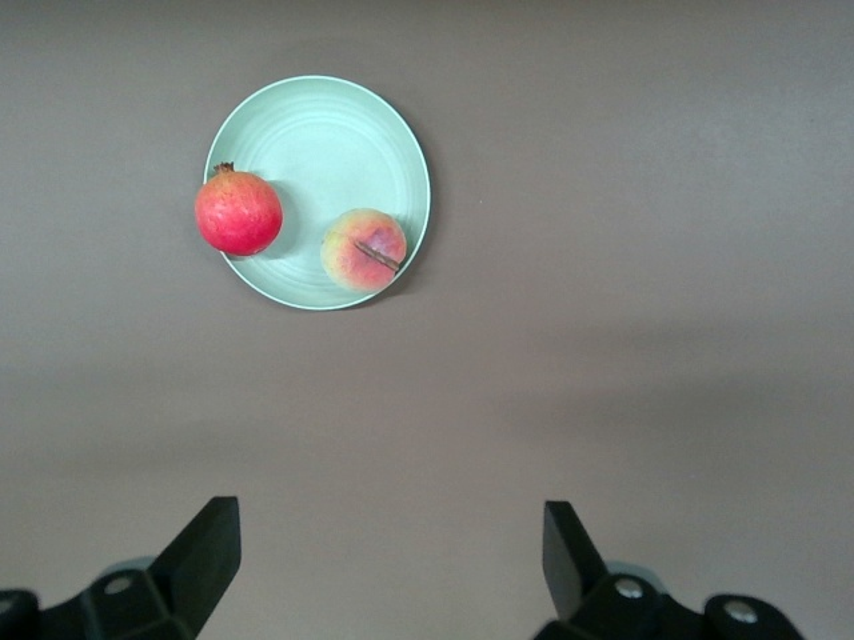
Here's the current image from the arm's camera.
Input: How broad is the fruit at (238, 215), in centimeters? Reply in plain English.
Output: From the image, the width of the fruit at (238, 215) is estimated at 7.7 centimeters.
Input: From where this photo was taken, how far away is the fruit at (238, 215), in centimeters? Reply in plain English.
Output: In this image, the depth of the fruit at (238, 215) is roughly 47.1 centimeters.
